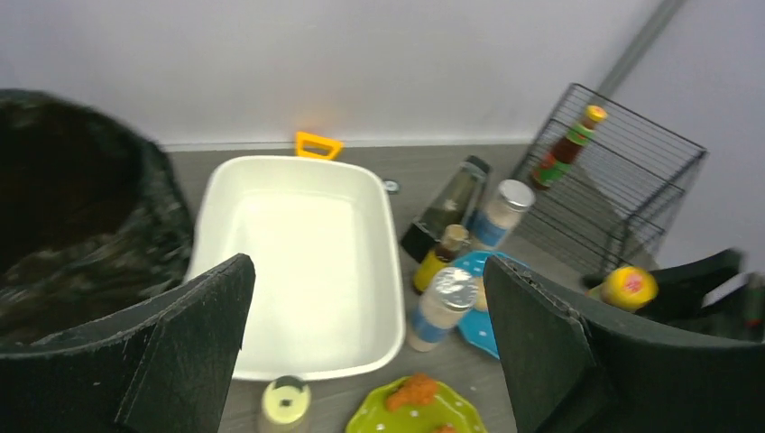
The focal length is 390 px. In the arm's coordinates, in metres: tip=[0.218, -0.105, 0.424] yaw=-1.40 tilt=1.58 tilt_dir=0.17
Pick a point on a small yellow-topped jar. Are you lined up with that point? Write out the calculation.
Small yellow-topped jar: pixel (628, 289)
Spot straight below the gripper: below the image
Offset right in the image ≈ 0.227 m
Offset up in the image ≈ 0.074 m
Image right, in the arm's axes = (cos(yaw), sin(yaw)) = (cos(-1.40), sin(-1.40)) = (0.170, -0.985)
Image up, in the arm's axes = (-sin(yaw), cos(yaw)) = (0.985, 0.170)
Move = offset right × image right + offset up × image up = 0.227 × (0.170, -0.985) + 0.074 × (0.985, 0.170) = (0.111, -0.211) m
Goal = tip + move = (0.218, -0.105) + (0.111, -0.211) = (0.329, -0.316) m
Length of the move = √(0.111² + (-0.211)²) = 0.238 m
Lined up (within 0.02 m)? 0.238 ≥ 0.02, so no
